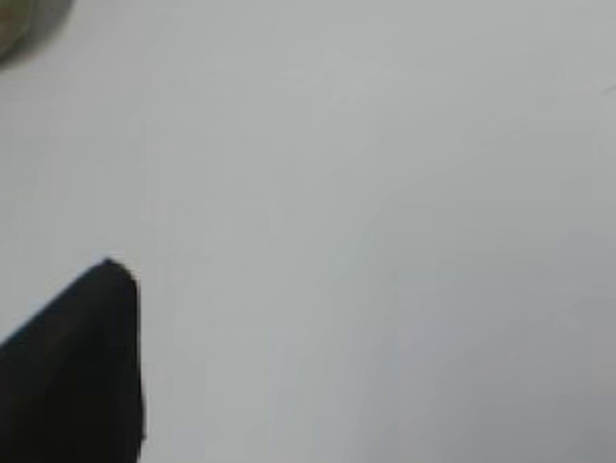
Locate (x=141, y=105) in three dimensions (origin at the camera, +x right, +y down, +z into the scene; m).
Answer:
(-0.066, -0.050, 0.397)

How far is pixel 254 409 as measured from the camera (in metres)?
0.337

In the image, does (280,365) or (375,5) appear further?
(375,5)

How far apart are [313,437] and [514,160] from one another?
0.412 feet

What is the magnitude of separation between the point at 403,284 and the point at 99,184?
12.2cm

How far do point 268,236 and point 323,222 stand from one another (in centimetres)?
2.0

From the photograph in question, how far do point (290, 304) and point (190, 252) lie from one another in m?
0.043

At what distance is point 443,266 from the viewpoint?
1.154 feet

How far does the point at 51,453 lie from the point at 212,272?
26.5 centimetres

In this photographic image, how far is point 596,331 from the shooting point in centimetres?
33.5

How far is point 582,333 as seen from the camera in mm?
335

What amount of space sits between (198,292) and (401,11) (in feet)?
0.475

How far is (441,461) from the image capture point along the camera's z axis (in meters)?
0.322

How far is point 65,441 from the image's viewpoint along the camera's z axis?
0.325 feet

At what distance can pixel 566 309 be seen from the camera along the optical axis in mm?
339

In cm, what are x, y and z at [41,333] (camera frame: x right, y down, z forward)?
(-2.6, 1.0, 10.4)

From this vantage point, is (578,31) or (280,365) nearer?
(280,365)

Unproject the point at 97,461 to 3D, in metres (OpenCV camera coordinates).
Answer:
(-0.021, 0.023, 0.108)

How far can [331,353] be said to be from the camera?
34.2cm

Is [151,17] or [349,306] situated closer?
[349,306]

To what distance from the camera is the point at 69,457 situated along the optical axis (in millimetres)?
101
